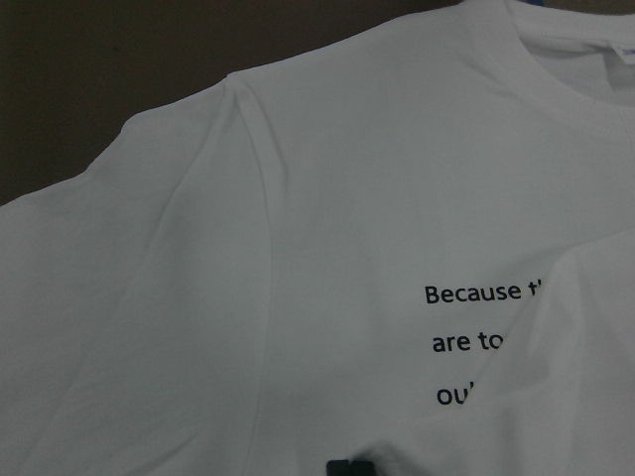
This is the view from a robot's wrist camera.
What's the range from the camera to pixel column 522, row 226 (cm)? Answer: 23.6 centimetres.
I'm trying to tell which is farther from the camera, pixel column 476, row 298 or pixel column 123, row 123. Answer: Pixel column 123, row 123.
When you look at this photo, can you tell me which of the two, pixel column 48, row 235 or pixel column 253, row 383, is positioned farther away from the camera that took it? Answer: Pixel column 48, row 235.
